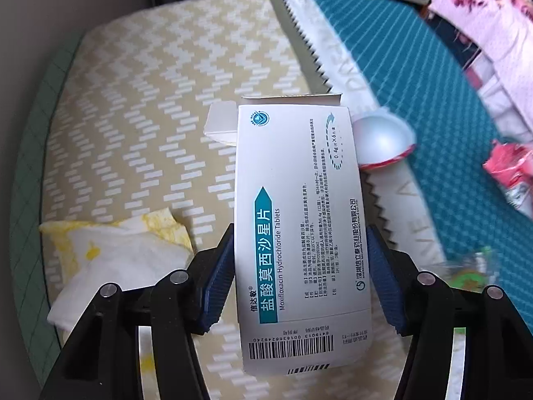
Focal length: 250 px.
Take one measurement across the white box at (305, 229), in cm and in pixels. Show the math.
Actual size ≈ 5.7 cm
Endpoints: (235, 241), (364, 220)
Size in pixels = √((364 − 235)² + (241 − 220)²) = 131 px
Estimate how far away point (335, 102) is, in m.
0.132
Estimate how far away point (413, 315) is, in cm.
6.0
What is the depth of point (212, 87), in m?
0.208
